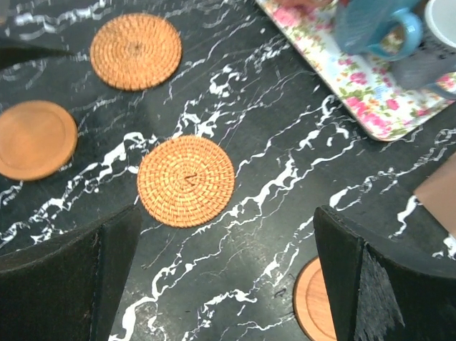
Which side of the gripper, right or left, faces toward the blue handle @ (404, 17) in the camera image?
right
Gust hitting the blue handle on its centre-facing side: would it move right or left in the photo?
right
